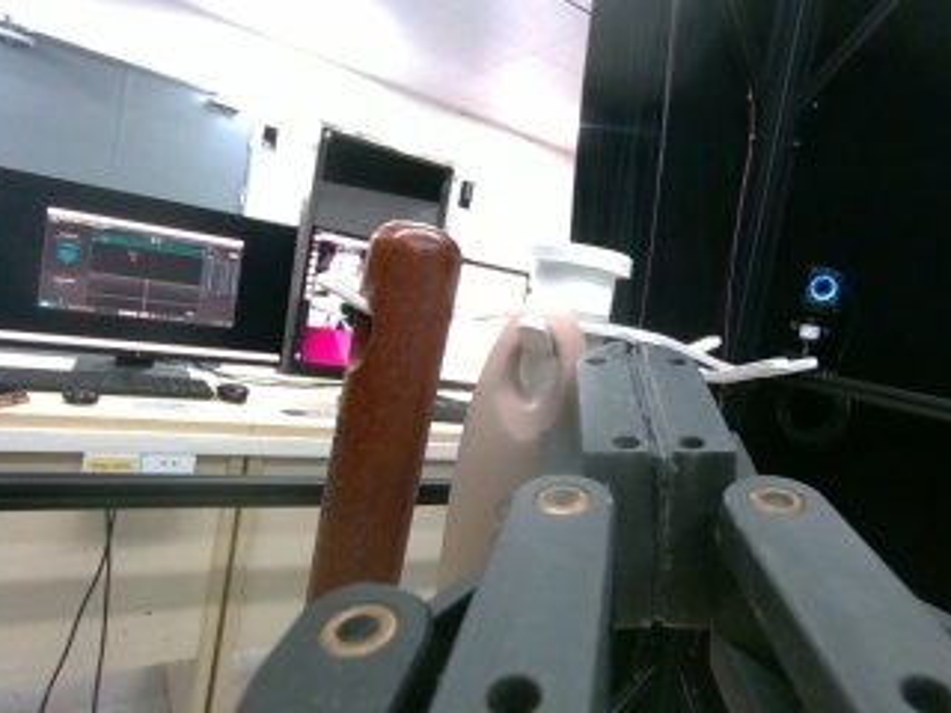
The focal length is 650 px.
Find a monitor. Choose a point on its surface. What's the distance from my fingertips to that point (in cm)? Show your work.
Where the fingertips would meet: pixel (627, 394), depth ~ 11.2 cm
Monitor: pixel (132, 277), depth ~ 136.0 cm
Ahead = object depth - fingertip depth = 136.0 - 11.2 = 124.8 cm
Right of the fingertips ~ -93.5 cm
Down from the fingertips ~ -17.3 cm
Total distance = sqrt(ahead**2 + right**2 + down**2) = sqrt(124.8**2 + (-93.5)**2 + (-17.3)**2) = 156.9 cm
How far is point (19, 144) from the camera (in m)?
3.079
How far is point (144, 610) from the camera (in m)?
1.186
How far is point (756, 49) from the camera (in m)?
1.280
